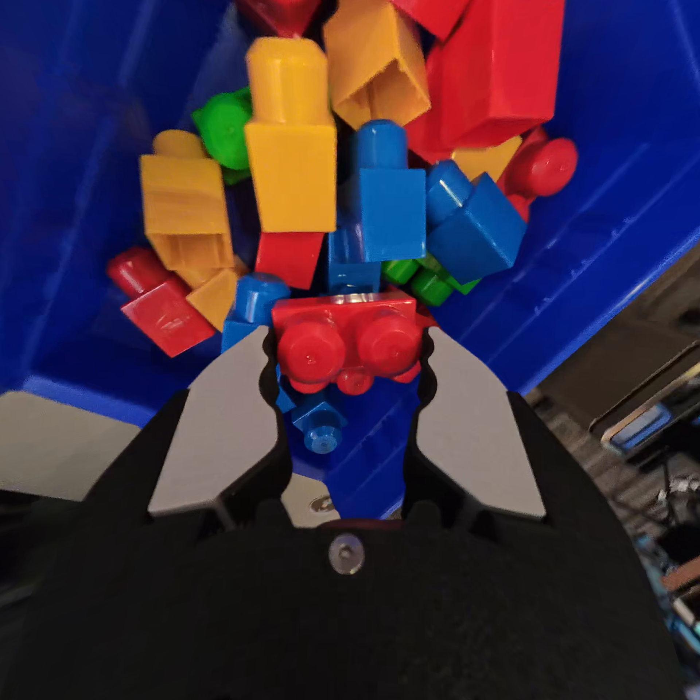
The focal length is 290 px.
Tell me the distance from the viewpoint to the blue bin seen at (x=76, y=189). 0.111 meters.
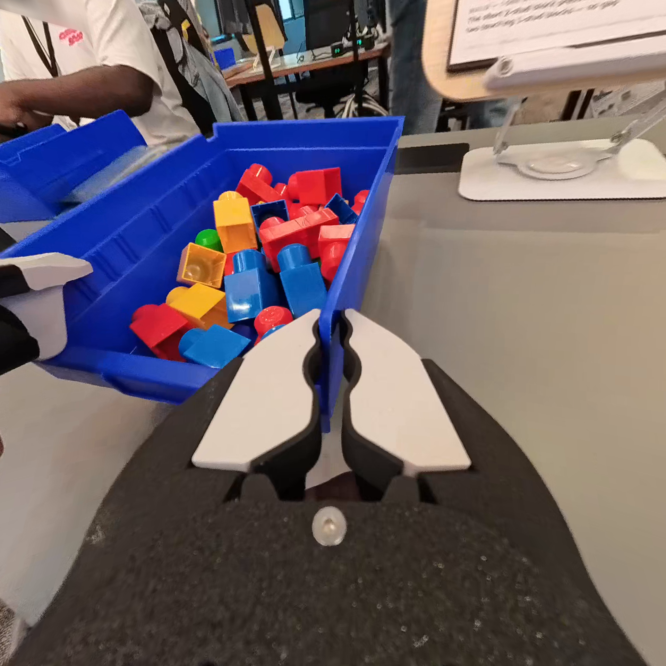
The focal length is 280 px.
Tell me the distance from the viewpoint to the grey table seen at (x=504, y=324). 0.235 meters.
